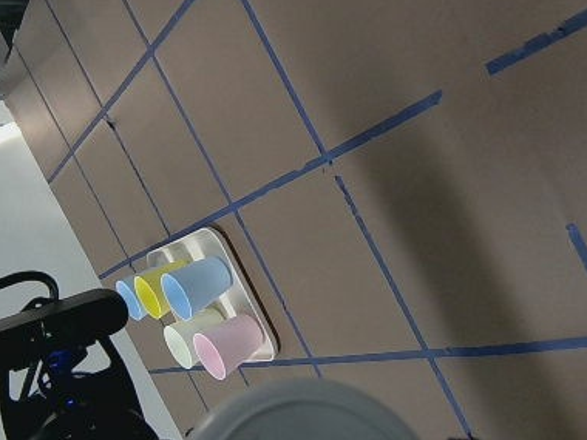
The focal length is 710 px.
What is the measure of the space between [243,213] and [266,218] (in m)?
0.055

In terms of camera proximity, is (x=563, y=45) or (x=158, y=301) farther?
(x=158, y=301)

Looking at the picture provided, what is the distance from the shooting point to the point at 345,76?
691 millimetres

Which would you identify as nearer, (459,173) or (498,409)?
(459,173)

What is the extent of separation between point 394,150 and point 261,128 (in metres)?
0.205

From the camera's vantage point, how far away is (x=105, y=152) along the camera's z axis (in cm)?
123.9

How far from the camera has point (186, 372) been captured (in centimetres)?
141.3

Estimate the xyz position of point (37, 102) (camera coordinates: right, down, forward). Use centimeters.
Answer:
(-50.8, -23.3, 139.2)

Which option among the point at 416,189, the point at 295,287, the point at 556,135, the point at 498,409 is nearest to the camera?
the point at 556,135

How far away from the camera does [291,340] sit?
101.1 centimetres

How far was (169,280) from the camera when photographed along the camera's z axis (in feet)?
3.388

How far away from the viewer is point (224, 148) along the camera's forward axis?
0.921m

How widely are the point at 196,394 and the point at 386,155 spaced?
0.880 meters

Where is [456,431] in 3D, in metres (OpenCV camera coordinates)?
(0.180, 0.235, 0.807)

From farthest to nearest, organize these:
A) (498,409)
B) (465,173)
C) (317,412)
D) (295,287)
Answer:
(295,287)
(498,409)
(465,173)
(317,412)

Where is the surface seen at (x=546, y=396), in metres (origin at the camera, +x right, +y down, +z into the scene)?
(0.233, 0.163, 0.676)

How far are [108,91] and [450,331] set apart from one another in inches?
26.35

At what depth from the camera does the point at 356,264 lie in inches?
31.95

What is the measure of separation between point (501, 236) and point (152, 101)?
0.574 meters

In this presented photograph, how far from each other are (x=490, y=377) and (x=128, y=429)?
0.468 meters

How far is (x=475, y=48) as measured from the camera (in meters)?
0.567

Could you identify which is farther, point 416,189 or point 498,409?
point 498,409

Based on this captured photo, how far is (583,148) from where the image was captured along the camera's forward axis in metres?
0.535
